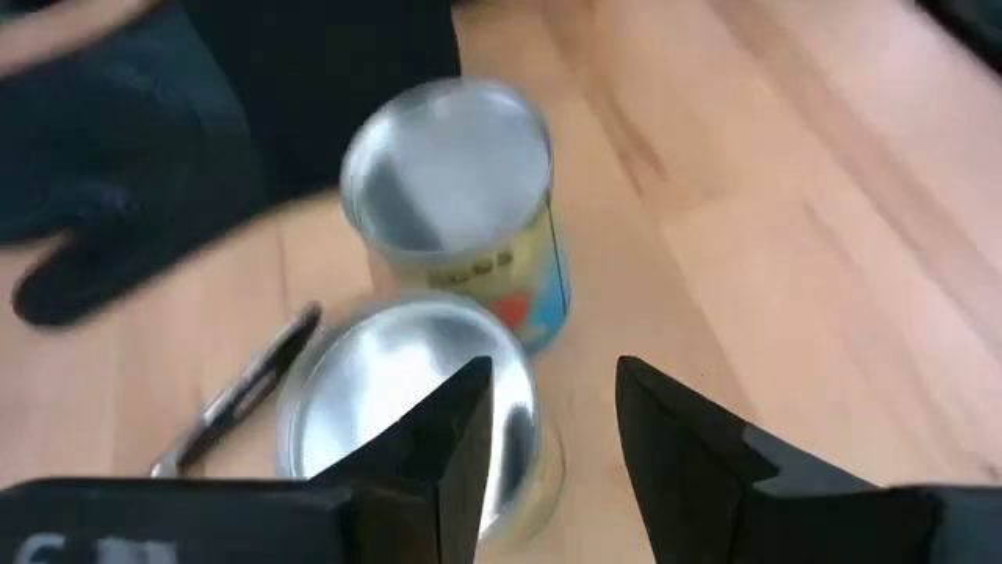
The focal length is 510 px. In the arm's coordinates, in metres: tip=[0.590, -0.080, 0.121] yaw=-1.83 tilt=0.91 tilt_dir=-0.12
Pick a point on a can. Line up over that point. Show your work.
Can: at (446, 169)
Where the gripper would land: (580, 477)
Offset right in the image ≈ -0.031 m
Offset up in the image ≈ 0.074 m
Image right, in the arm's axes = (cos(yaw), sin(yaw)) = (cos(-1.83), sin(-1.83)) = (-0.256, -0.967)
Image up, in the arm's axes = (-sin(yaw), cos(yaw)) = (0.967, -0.256)
Move = offset right × image right + offset up × image up = -0.031 × (-0.256, -0.967) + 0.074 × (0.967, -0.256) = (0.079, 0.011) m
Target = tip + move = (0.590, -0.080) + (0.079, 0.011) = (0.669, -0.069) m
Length of the move = √(0.079² + 0.011²) = 0.080 m
Lined up before moving (within 0.02 m)? 0.080 ≥ 0.02, so no
